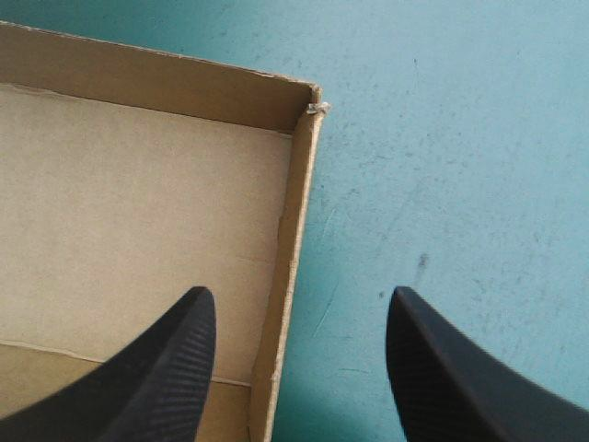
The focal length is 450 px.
To line the gripper up with the box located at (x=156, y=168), it needs to move 9.7cm left.
The approach depth from the fingertips to the box is about 20.1cm.
